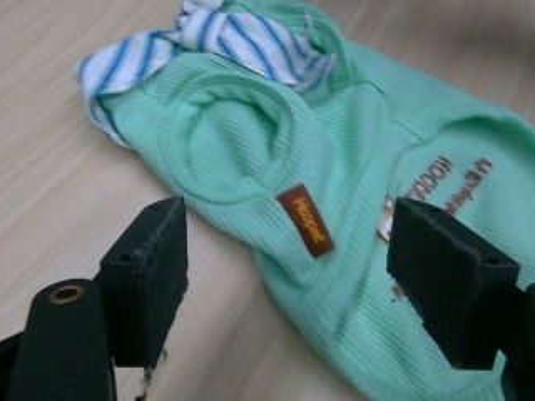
**Question:** The orange tag width in cm? Round it. Say it as you would aloud.
**Answer:** one centimetre

**Question:** What is the length of the orange tag at its widest or tallest, whichever is longer in cm? Round it. Say it as you would aloud.
**Answer:** three centimetres

**Question:** What's the distance to the garment from the camera position in cm? Round it. Say it as you would aloud.
**Answer:** eighteen centimetres

